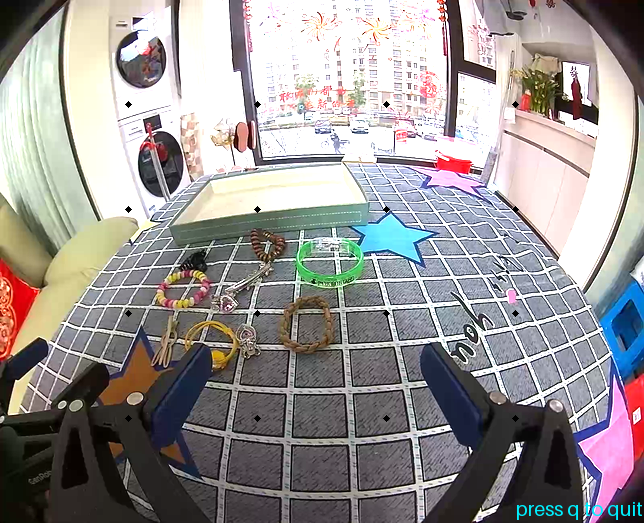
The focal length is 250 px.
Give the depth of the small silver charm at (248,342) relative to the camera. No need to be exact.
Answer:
~197 mm
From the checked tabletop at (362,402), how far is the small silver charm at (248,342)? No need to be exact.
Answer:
~104 mm
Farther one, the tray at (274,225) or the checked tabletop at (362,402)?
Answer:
the tray
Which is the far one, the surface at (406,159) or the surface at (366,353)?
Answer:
the surface at (406,159)
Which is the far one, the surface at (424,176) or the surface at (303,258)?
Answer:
the surface at (424,176)
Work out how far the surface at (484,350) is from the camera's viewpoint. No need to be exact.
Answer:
~175 mm
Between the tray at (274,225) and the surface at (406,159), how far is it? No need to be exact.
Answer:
~2028 mm
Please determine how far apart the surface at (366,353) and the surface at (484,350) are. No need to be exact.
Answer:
~110 mm
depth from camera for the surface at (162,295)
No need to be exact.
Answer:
~247 mm
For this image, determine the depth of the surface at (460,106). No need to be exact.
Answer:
~1491 mm
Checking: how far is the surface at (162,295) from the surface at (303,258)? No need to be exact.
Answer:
~173 mm
